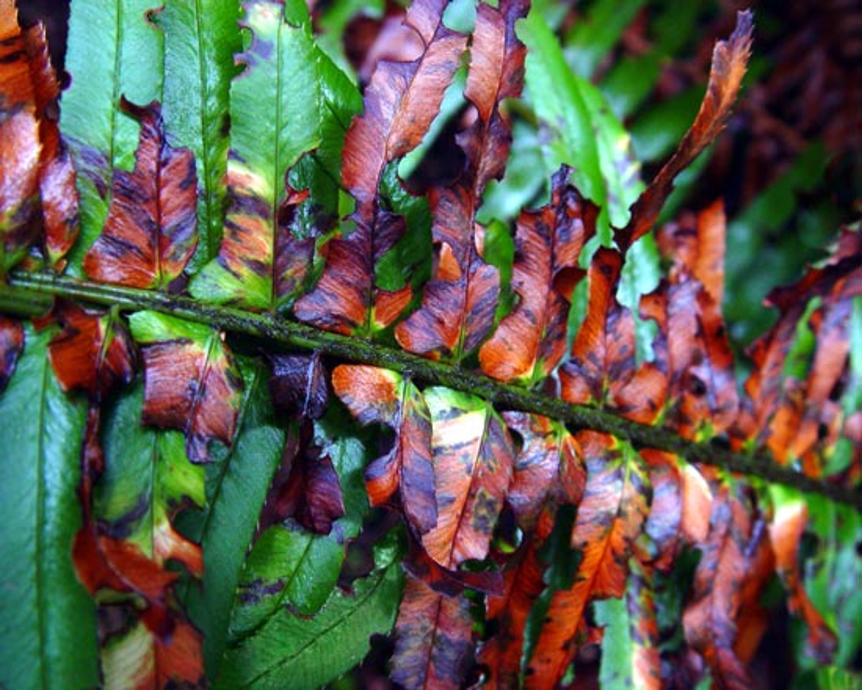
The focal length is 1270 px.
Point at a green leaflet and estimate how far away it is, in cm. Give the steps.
Location: (234, 510)
Opposite edges: (209, 676), (262, 366)
Apparent span = sqrt((262 - 209)^2 + (676 - 366)^2) = 314 px
Physical span ≈ 5.4 cm
Distance = focal length * physical span / apparent span = 1270 * 5.4 / 314 = 21.8 cm
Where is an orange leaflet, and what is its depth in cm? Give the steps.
Location: (699, 127)
Opposite edges: (624, 250), (749, 11)
Apparent span = sqrt((749 - 624)^2 + (250 - 11)^2) = 270 px
Physical span ≈ 4.9 cm
Distance = focal length * physical span / apparent span = 1270 * 4.9 / 270 = 23.0 cm
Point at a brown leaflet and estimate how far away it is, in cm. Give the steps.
Location: (52, 157)
Opposite edges: (39, 22), (61, 267)
Apparent span = sqrt((61 - 39)^2 + (267 - 22)^2) = 246 px
Physical span ≈ 4.0 cm
Distance = focal length * physical span / apparent span = 1270 * 4.0 / 246 = 20.7 cm
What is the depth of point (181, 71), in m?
0.220
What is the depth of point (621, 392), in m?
0.259
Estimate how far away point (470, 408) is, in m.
0.232
